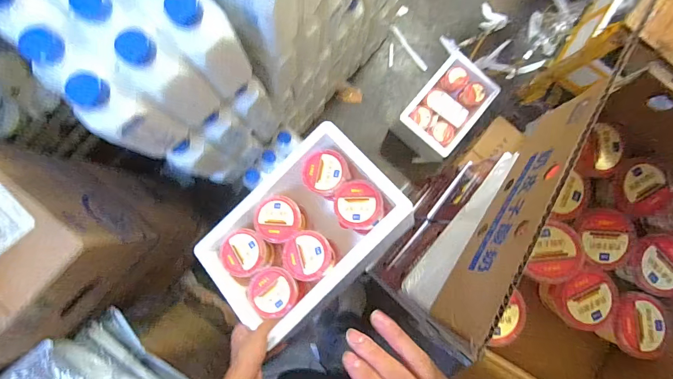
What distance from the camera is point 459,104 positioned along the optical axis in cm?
129.2

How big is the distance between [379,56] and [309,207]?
36.04 inches

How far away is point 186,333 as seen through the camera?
1.073 meters

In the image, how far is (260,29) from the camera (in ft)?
1.700

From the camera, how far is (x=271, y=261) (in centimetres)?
69.3

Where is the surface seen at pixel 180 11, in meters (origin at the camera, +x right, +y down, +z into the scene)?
(-0.177, -0.202, 0.394)

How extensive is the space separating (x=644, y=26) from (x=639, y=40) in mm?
33

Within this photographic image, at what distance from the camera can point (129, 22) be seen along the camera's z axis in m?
0.408

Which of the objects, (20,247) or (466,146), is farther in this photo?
(466,146)

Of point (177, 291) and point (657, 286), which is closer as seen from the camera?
point (657, 286)

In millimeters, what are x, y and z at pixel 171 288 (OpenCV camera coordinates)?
(-594, 356, 1254)

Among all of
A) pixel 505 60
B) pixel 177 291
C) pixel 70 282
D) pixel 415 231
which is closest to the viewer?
pixel 70 282

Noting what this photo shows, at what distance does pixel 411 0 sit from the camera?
1.496 meters

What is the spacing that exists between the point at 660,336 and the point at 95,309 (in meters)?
0.978

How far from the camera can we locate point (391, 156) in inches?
56.19

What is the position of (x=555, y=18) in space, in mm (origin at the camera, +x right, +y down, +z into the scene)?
(909, -713, 1445)

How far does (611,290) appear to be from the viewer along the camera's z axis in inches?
18.80

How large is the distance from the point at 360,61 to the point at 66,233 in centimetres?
109.0

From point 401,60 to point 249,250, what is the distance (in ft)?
3.649

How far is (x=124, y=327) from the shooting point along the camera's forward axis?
2.357 feet

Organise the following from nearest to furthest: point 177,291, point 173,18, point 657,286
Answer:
point 173,18 → point 657,286 → point 177,291

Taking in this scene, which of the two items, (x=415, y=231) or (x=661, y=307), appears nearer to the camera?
(x=661, y=307)

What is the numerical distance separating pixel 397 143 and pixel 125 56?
114.7cm
